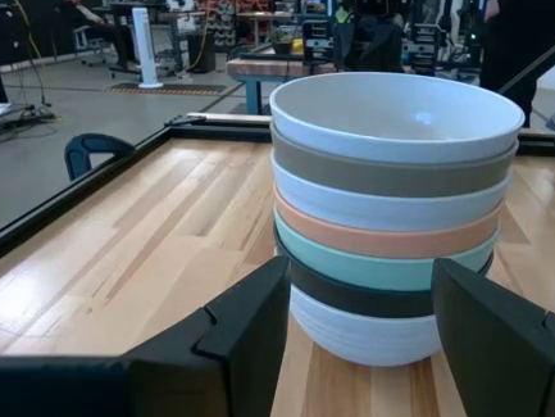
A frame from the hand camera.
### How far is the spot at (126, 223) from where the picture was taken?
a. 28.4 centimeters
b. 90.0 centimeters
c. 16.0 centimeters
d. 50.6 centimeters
d

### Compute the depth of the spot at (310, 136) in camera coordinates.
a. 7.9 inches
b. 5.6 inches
a

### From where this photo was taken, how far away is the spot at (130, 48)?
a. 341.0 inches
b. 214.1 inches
b

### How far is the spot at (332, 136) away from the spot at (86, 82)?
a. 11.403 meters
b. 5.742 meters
b

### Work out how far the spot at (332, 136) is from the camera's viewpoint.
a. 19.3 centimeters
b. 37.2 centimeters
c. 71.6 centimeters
a

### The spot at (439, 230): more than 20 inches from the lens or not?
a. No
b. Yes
a

